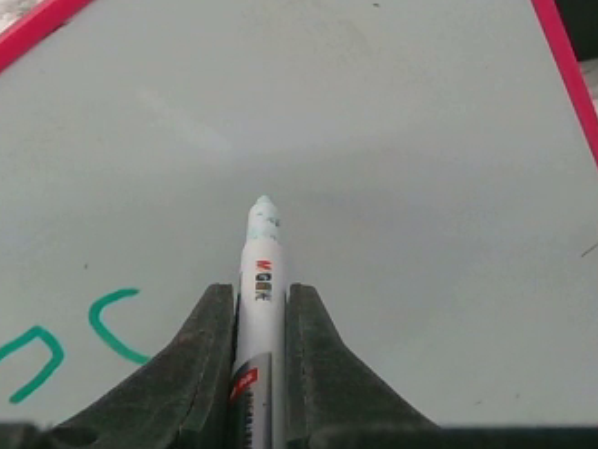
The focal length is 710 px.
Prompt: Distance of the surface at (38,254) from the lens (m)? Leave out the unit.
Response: 0.186

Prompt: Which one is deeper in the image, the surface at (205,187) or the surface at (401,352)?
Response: surface at (401,352)

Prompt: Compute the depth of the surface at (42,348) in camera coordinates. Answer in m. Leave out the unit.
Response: 0.198

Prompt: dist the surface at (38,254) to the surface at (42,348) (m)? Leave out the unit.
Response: 0.030

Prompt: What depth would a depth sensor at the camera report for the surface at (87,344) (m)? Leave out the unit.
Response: 0.202

